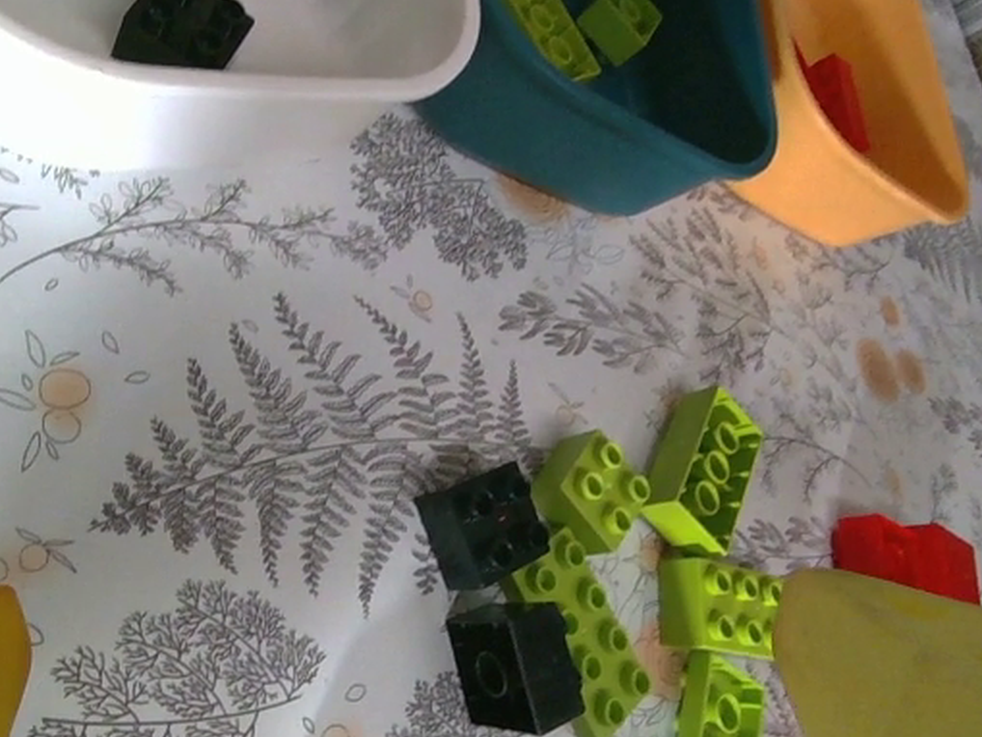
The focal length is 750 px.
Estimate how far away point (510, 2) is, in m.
0.32
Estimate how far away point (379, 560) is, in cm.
23.1
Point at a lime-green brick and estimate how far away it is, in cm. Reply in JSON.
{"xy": [560, 575], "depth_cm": 25.2}
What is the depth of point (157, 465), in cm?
20.6
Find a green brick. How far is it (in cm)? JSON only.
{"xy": [710, 440], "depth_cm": 30.3}
